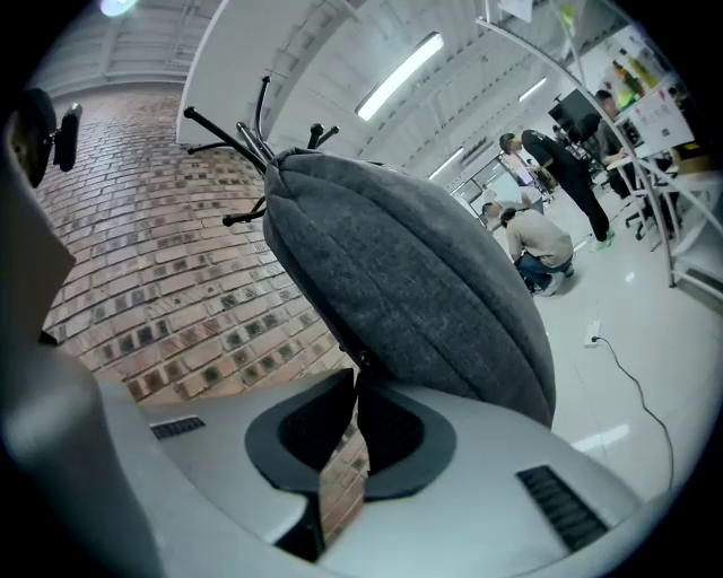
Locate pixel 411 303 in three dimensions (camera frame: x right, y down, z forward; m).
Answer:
(0.032, 0.010, 0.102)

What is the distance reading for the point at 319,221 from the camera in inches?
4.41

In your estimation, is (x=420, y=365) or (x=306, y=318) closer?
(x=420, y=365)

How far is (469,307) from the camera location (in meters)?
0.100

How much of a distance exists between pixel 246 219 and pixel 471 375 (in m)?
0.381

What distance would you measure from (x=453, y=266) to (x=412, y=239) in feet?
0.107

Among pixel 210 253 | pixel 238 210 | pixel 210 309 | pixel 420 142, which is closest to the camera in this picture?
pixel 210 309

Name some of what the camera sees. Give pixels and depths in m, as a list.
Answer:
- bag (419, 281): 0.103 m

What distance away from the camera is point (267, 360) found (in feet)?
1.539

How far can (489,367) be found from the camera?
93 mm

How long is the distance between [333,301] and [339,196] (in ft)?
0.244

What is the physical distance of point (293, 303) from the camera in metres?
0.631

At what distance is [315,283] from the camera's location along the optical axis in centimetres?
11.2

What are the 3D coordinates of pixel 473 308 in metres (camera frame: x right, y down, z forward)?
(0.076, 0.014, 0.100)

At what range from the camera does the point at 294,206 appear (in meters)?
0.116

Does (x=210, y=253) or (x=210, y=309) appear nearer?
(x=210, y=309)

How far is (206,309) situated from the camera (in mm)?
416

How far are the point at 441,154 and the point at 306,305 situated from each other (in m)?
4.927
